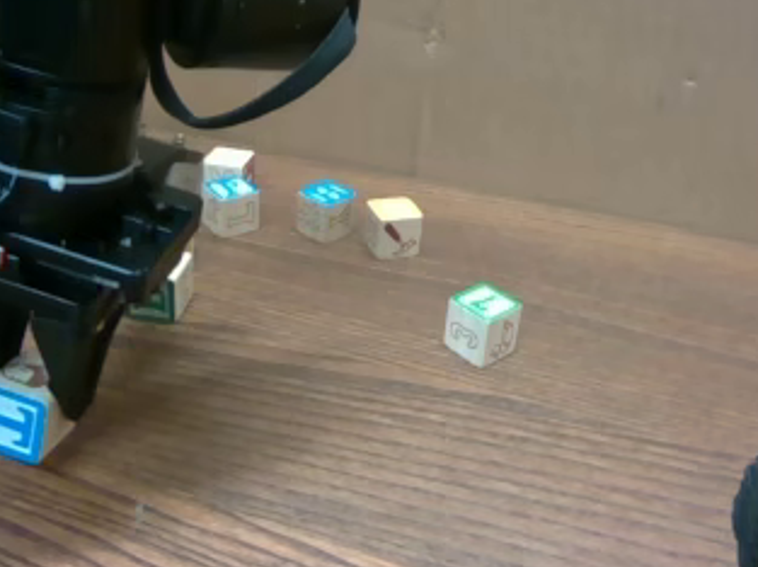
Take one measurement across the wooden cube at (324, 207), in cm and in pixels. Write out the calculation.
Actual size ≈ 4.2 cm
Opposite edges: (322, 241), (327, 181)
Size in pixels = sqrt((327 - 322)^2 + (241 - 181)^2) = 60 px
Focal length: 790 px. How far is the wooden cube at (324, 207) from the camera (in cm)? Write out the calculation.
Distance = focal length * actual size / size in pixels = 790 * 4.2 / 60 = 55.3 cm
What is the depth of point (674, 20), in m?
0.548
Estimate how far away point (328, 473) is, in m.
0.348
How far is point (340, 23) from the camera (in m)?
0.289
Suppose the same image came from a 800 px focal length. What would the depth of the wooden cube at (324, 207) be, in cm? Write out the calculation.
Distance = focal length * actual size / size in pixels = 800 * 4.2 / 60 = 56.0 cm
